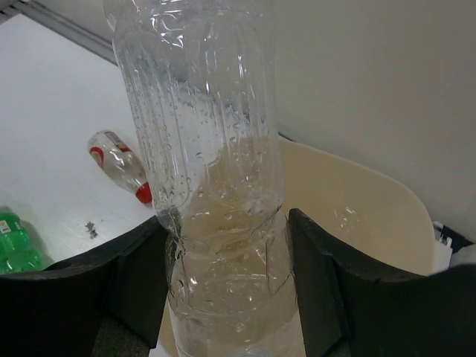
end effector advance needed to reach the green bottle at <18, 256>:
3.7 inches
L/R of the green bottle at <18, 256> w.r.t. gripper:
left
